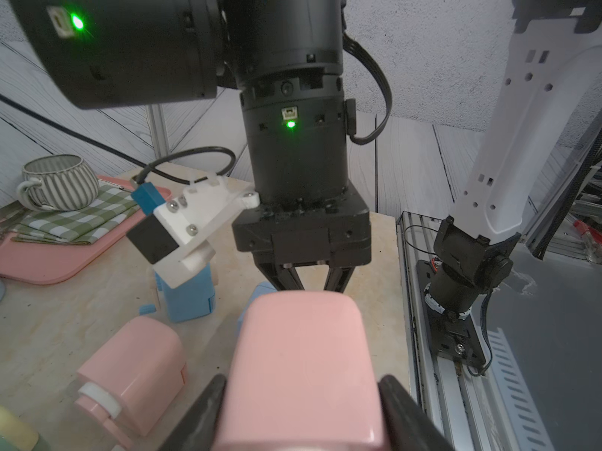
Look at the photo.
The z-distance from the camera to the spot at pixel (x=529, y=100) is 10 in.
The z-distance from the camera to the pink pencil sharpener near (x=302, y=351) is 3 in.
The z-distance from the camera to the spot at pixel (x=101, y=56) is 3 in.
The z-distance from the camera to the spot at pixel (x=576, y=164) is 21 in.
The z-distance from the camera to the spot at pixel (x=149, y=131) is 28 in.
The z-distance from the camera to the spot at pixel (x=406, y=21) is 20 in.
